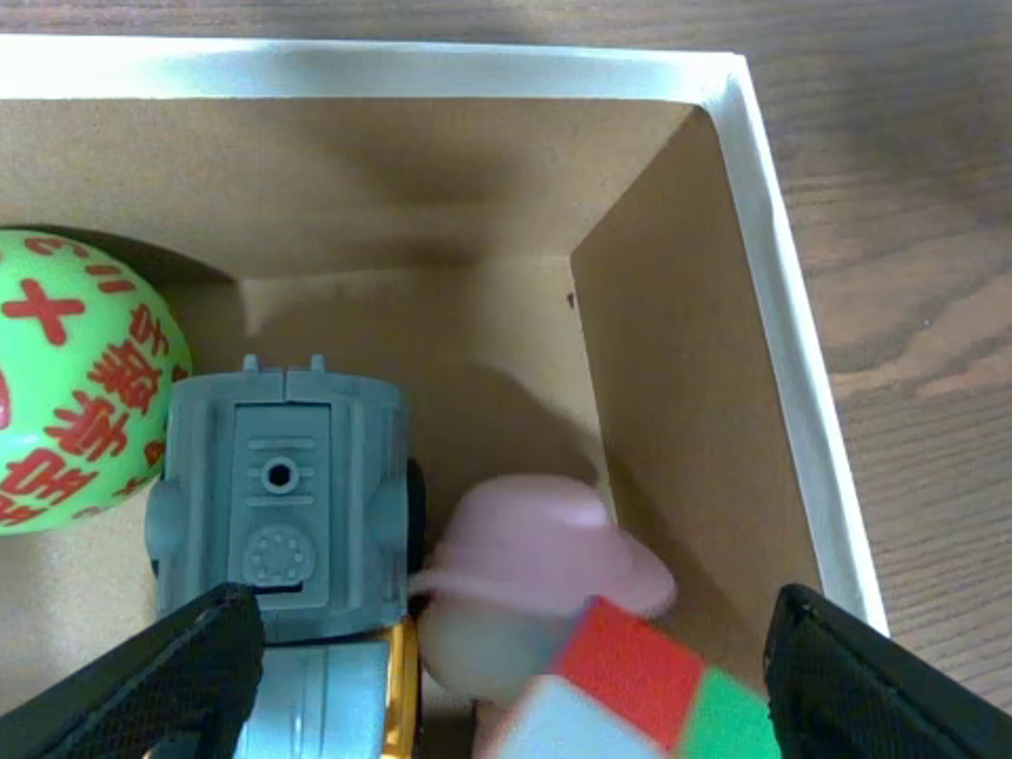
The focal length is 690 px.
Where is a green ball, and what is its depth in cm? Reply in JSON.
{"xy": [3, 380], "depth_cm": 12.2}
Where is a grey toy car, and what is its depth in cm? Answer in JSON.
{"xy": [279, 517], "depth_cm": 12.5}
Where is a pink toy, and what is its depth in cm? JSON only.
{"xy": [530, 559], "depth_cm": 15.2}
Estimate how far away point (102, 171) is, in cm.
13.3
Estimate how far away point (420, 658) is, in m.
0.150
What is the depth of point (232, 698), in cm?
9.0
